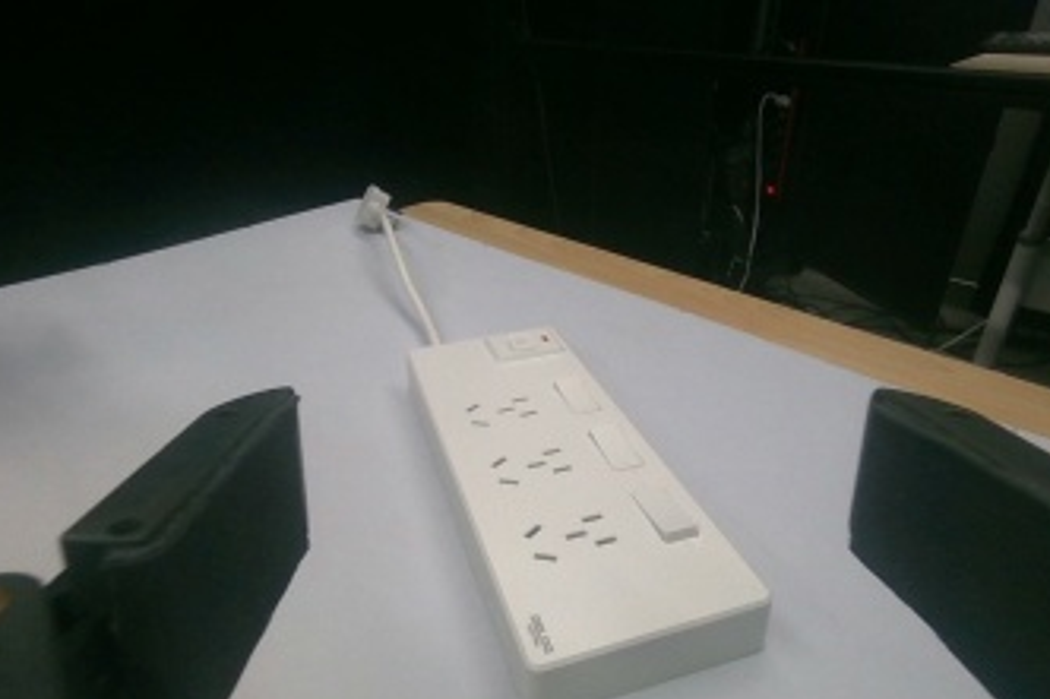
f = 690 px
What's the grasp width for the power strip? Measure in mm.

86

